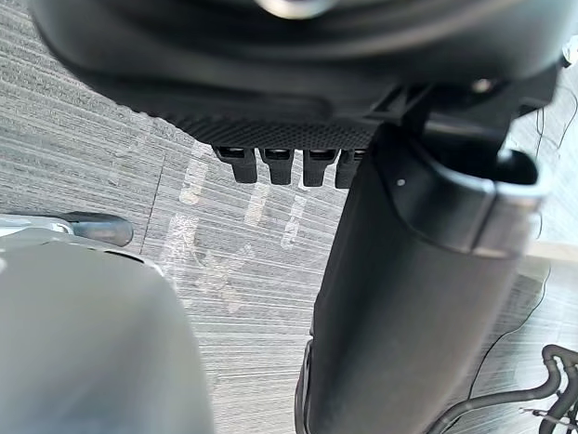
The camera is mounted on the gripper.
Question: Depth of point <230, 347> from the viewer? Measure in mm.
Answer: 708

Question: Which is the more faraway one, point <95, 262> or point <317, 359>?
Answer: point <95, 262>

Question: Camera-to-point <140, 151> range? Measure in mm.
Answer: 558

Question: Is the distance from the camera to point <132, 304> smaller than the distance from the camera to point <136, 120>? Return a boolean.
Answer: True

Question: Tell me how far into the scene point <59, 301> sits, measured from the camera. Measure in mm.
Answer: 143

